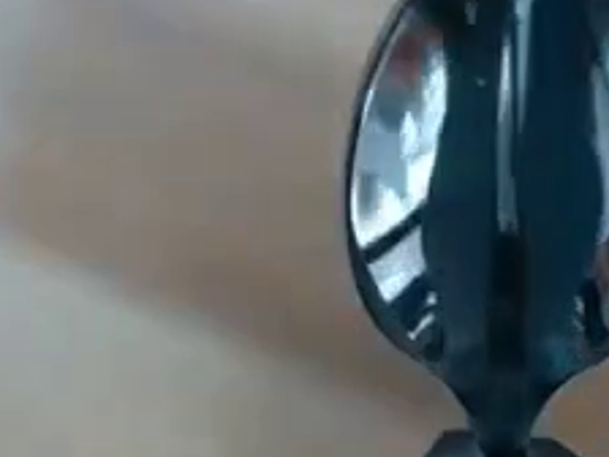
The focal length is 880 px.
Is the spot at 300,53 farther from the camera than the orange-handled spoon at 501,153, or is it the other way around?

The more distant is the spot at 300,53.

